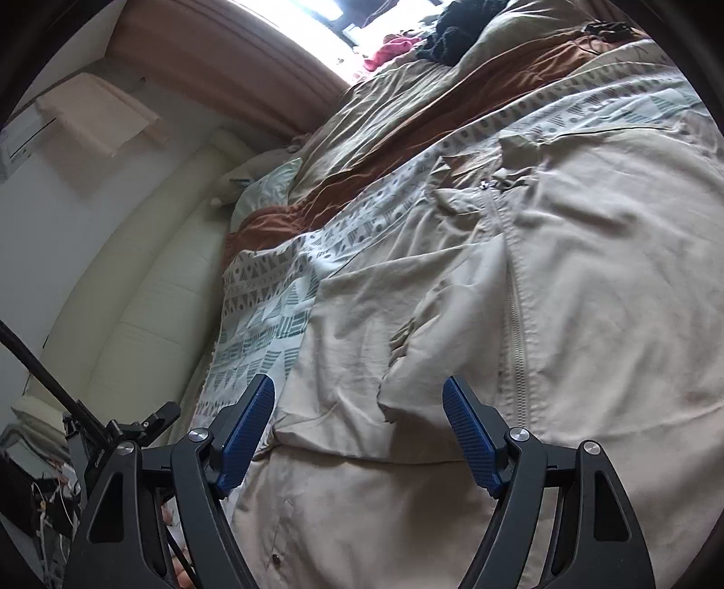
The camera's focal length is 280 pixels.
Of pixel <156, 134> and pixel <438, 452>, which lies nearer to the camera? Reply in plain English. I'd say pixel <438, 452>.
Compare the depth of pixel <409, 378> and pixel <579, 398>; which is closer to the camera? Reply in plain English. Pixel <579, 398>, by the look of it.
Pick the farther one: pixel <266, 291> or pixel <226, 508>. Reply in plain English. My answer is pixel <266, 291>.
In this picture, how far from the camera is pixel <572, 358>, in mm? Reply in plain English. Its depth is about 166 mm.
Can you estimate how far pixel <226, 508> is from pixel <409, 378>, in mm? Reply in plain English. It comes to 326 mm.
